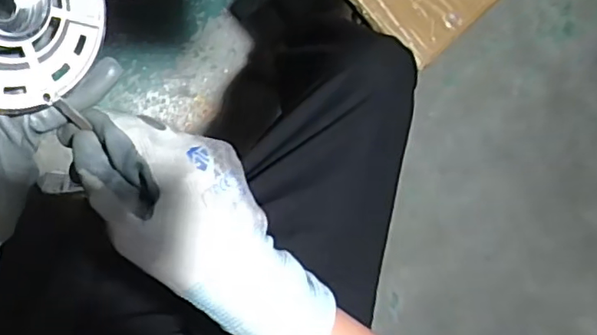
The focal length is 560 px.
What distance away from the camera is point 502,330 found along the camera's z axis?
1298mm

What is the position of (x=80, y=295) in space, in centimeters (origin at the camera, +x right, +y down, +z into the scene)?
(-17.2, 10.2, 42.7)

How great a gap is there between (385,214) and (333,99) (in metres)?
0.122

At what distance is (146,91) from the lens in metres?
1.090

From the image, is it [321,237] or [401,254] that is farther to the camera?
[401,254]

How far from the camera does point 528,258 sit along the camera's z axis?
1344 mm

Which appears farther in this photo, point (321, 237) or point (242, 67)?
point (242, 67)

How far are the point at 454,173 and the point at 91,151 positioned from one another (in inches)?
44.12

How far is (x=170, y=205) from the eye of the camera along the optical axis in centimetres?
25.6

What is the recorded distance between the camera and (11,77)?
0.254 m

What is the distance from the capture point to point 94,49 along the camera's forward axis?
289mm

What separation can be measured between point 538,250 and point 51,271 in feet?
3.756

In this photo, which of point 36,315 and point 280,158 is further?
point 280,158

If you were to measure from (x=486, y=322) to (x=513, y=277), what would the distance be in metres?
0.115

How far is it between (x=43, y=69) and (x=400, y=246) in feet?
3.525

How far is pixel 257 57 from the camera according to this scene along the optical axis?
1129 mm

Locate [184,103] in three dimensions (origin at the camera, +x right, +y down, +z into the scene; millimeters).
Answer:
(-233, -130, 1115)

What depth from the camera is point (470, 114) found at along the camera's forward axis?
55.87 inches

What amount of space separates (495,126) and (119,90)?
836 millimetres

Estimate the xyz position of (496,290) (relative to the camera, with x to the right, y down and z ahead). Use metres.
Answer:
(0.380, 0.244, 1.304)

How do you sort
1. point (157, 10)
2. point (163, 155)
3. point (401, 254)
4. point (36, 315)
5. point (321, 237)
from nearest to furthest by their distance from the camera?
point (163, 155)
point (36, 315)
point (321, 237)
point (157, 10)
point (401, 254)

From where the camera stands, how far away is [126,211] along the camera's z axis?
0.855 ft

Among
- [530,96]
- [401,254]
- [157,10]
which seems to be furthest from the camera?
[530,96]
